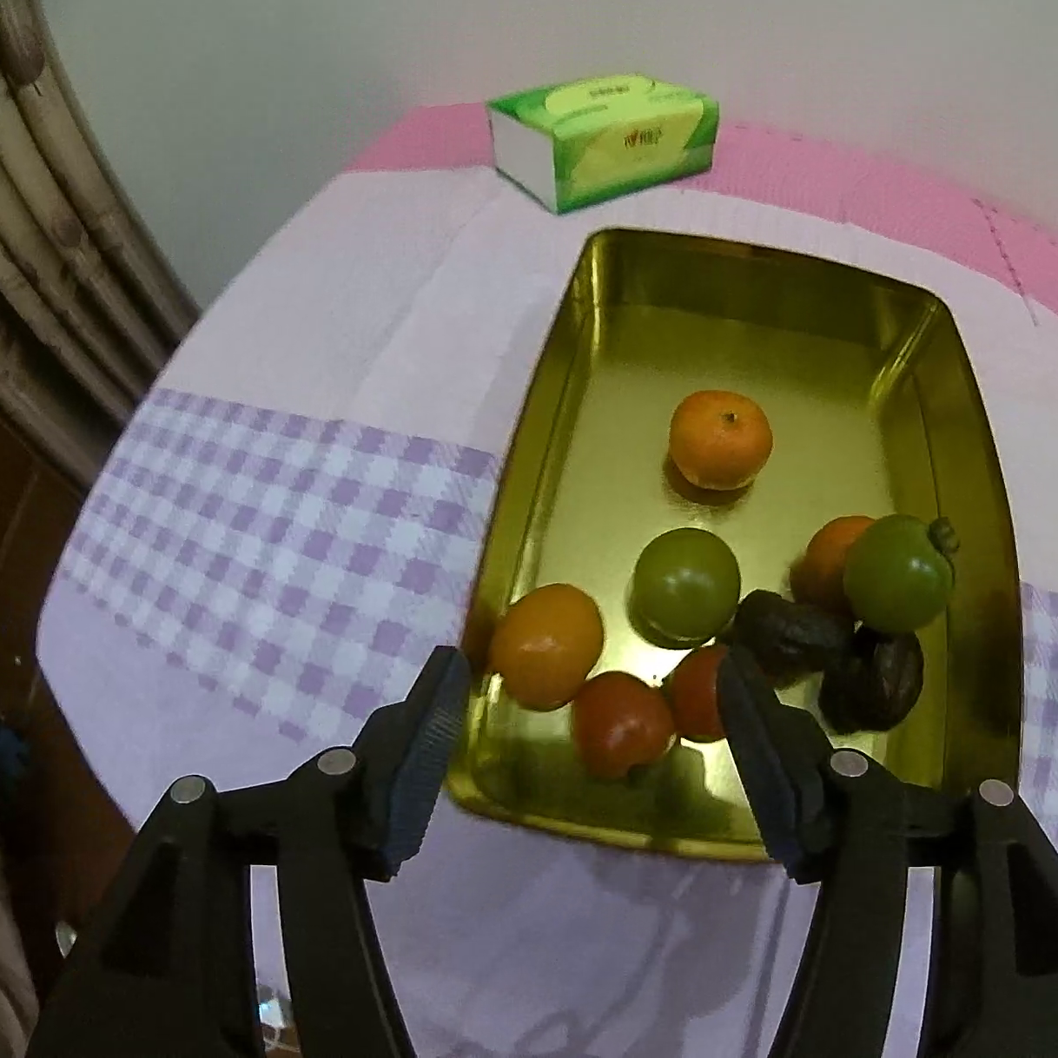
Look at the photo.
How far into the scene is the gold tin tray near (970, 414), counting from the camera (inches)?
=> 6.9 in
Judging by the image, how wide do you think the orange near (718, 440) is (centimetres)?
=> 3.9 cm
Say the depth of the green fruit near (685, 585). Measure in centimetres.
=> 16.2 cm
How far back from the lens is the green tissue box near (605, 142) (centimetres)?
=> 26.7 cm
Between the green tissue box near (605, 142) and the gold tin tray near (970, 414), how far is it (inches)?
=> 10.0 in
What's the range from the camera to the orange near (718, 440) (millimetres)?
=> 186 mm
